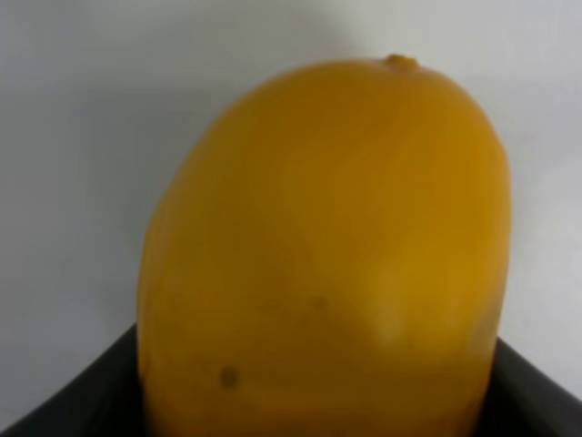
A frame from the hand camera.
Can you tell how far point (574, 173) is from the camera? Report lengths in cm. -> 14.5cm
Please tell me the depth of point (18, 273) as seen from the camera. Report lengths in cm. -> 17.4cm
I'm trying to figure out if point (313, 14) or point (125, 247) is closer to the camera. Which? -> point (313, 14)
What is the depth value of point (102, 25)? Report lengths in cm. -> 15.1cm
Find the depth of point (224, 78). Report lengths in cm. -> 15.2cm
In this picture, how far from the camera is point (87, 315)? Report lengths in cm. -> 17.5cm
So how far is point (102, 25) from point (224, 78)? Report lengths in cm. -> 3.6cm
